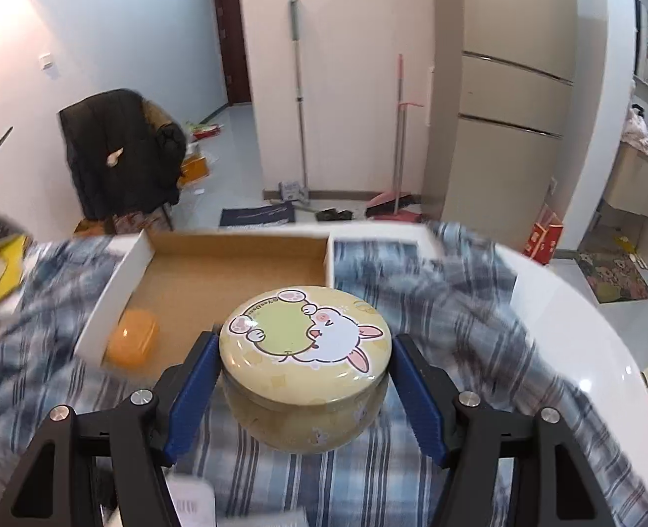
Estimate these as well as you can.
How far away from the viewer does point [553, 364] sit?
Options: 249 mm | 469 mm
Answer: 249 mm
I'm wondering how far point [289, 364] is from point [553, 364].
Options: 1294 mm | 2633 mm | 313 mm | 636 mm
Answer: 313 mm
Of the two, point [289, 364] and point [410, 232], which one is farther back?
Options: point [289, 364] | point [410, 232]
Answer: point [410, 232]
